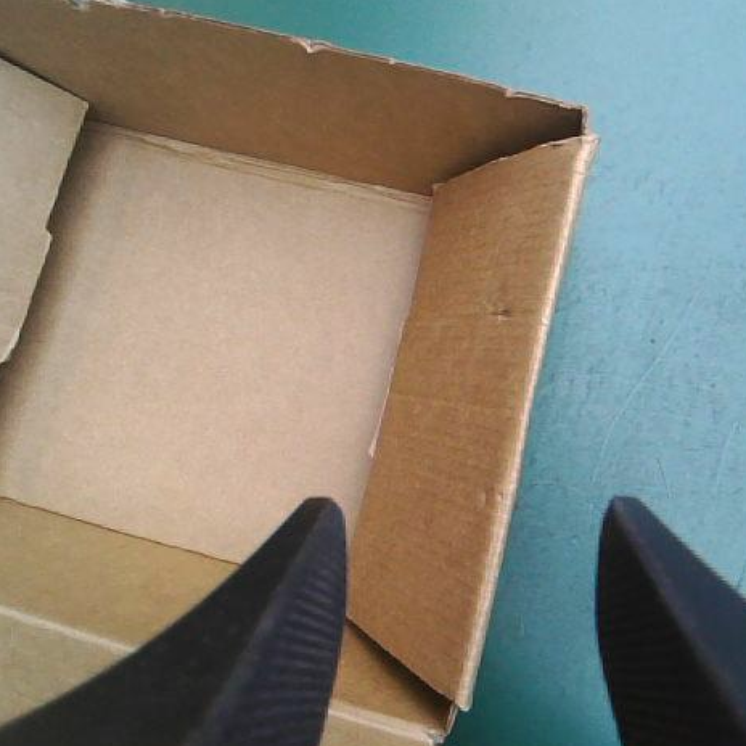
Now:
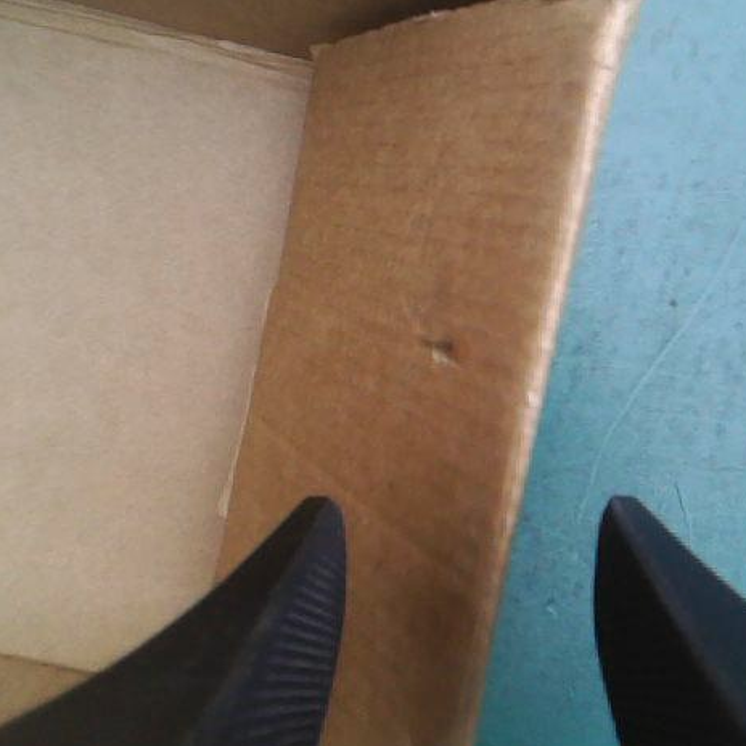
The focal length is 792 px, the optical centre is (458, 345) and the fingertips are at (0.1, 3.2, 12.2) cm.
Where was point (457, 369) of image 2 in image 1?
[510, 319]
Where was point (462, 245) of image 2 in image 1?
[513, 262]
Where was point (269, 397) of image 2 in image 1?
[403, 378]
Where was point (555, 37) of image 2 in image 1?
[557, 162]
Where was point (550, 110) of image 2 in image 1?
[555, 194]
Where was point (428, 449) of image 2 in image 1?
[495, 360]
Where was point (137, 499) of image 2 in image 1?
[311, 459]
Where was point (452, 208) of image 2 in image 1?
[508, 247]
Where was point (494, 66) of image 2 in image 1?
[529, 179]
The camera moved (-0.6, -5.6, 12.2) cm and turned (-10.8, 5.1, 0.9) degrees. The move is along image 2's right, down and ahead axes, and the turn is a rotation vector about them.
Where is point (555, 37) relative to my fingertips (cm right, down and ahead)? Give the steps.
Match in image 1: (557, 162)
Lens distortion: small
Without the rotation = (557, 162) rotated by (10.8, -5.1, -0.9) degrees = (486, -4)
Disparity in x = 486 - 555 = -69 px
Pixels from centre = 486 - 458 = 28 px
Depth = (focal length * move right - pixels from centre * move ahead) / disparity = (792 * (-0.6) - 28 * 12.2) / (-69) = (-475.2 - 341.6) / (-69) = -816.8 / (-69) = 11.8 cm
Right of the camera = (x - centre x) * depth / focal length = (555 - 458) * 11.8 / 792 = 1.4 cm
Down from the camera = (y - centre y) * depth / focal length = (37 - 345) * 11.8 / 792 = -4.6 cm
Offset = (right, down, depth) - fingertips = (1.4, -4.6, 11.8) - (0.1, 3.2, 12.2) = (1.3, -7.8, -0.4) cm
Between the fingers? no
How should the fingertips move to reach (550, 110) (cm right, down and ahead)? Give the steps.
Match in image 1: (555, 194)
Lens distortion: too large to triangulate
Estimated depth ≈ 11.6 cm
Right of the camera = (x - centre x) * depth / focal length = (550 - 458) * 11.6 / 792 = 1.3 cm
Down from the camera = (y - centre y) * depth / focal length = (110 - 345) * 11.6 / 792 = -3.4 cm
Offset = (right, down, depth) - fingertips = (1.3, -3.4, 11.6) - (0.1, 3.2, 12.2) = (1.2, -6.6, -0.6) cm
Between the fingers? no
